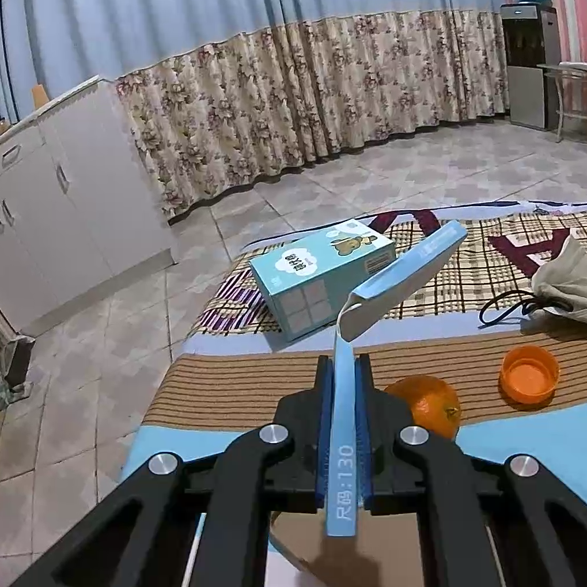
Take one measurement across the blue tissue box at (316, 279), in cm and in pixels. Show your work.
Real size ≈ 11.0 cm
Edges: (266, 301), (394, 246)
Size in pixels = √((394 − 266)² + (301 − 246)²) = 139 px
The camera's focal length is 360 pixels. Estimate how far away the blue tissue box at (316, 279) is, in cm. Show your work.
Distance from the camera = focal length × real size / size in pixels = 360 × 11.0 / 139 = 28.5 cm
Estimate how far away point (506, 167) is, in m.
1.718
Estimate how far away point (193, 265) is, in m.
1.463
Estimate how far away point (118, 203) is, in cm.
127.5
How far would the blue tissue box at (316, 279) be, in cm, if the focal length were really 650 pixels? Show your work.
Distance from the camera = focal length × real size / size in pixels = 650 × 11.0 / 139 = 51.4 cm
